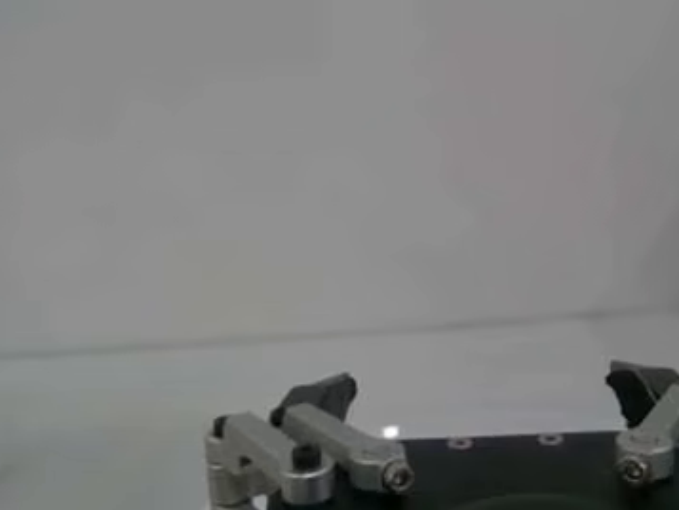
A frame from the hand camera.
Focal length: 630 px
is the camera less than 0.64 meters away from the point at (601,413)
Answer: Yes.
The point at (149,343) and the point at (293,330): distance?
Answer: 0.150 meters.
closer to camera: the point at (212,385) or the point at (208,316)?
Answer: The point at (212,385).
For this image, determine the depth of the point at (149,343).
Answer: 0.689 meters.
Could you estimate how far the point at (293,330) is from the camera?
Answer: 0.662 meters.
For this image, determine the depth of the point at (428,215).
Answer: 0.605 meters.
